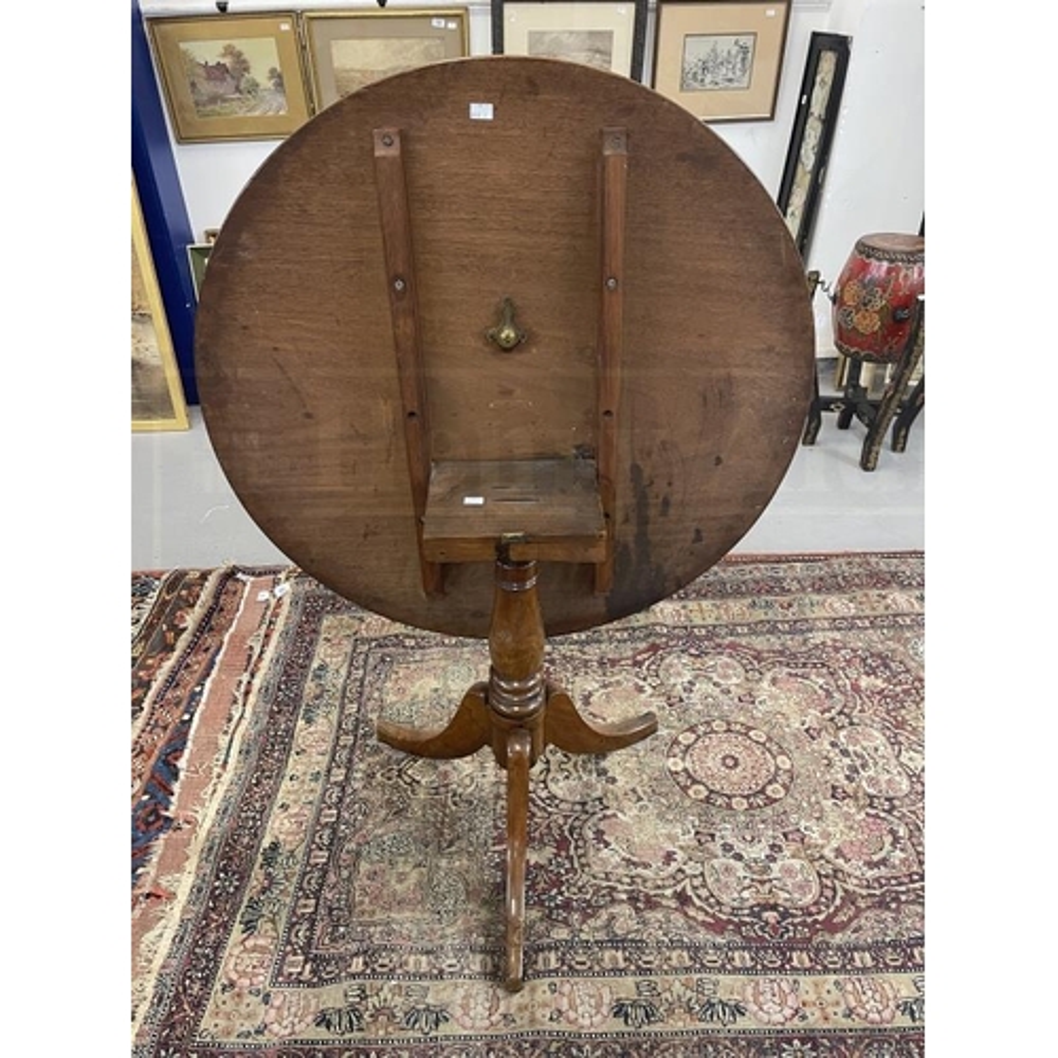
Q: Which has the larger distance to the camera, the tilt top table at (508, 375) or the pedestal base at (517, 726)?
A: pedestal base
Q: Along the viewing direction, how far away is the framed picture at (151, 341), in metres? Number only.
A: 3.207
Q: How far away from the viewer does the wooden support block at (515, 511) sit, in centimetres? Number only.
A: 183.0
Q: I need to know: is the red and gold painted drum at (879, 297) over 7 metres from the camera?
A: nope
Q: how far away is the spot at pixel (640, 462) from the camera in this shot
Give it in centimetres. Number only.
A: 193.4
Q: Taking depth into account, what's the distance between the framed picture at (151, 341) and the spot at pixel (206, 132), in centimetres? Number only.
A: 52.3
